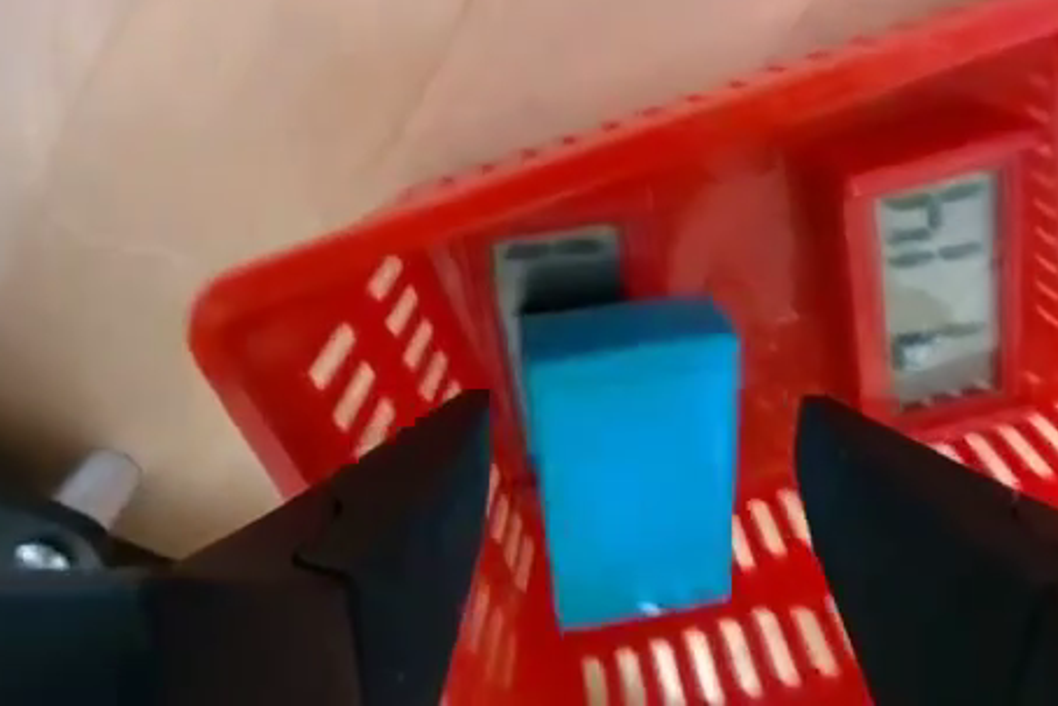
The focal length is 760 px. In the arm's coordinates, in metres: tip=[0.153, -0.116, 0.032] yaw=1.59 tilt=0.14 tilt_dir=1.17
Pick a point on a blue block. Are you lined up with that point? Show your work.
Blue block: pixel (628, 366)
Where the gripper would land: (620, 372)
Offset right in the picture ≈ 0.002 m
Offset up in the picture ≈ 0.001 m
Picture right, in the arm's axes = (cos(yaw), sin(yaw)) = (cos(1.59), sin(1.59)) = (-0.019, 1.000)
Picture up, in the arm's axes = (-sin(yaw), cos(yaw)) = (-1.000, -0.019)
Move = offset right · picture right + offset up · picture up = 0.002 · (-0.019, 1.000) + 0.001 · (-1.000, -0.019) = (-0.001, 0.002) m
Goal = tip + move = (0.153, -0.116) + (-0.001, 0.002) = (0.152, -0.114) m
Distance to move = √((-0.001)² + 0.002²) = 0.002 m
Lined up (within 0.02 m)? 0.002 < 0.02, so yes
